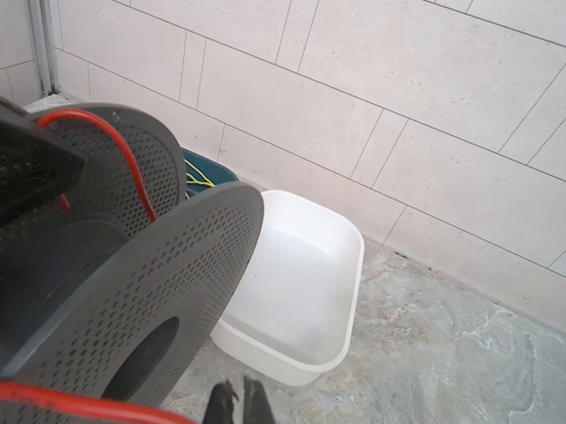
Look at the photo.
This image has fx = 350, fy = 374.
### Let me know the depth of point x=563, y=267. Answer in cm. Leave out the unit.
57.3

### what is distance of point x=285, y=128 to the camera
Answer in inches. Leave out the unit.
23.4

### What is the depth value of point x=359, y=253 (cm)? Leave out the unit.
48.7

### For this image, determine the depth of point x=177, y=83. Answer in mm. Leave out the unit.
612

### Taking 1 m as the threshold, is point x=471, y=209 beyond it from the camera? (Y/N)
N

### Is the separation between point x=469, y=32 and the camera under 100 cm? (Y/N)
Y

